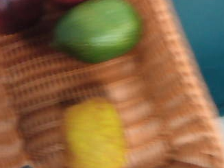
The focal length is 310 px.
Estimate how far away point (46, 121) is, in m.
0.292
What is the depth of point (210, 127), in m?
0.263
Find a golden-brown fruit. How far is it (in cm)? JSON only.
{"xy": [95, 138], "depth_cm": 24.7}
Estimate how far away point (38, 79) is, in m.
0.300
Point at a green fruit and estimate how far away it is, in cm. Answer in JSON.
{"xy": [98, 29], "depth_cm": 27.1}
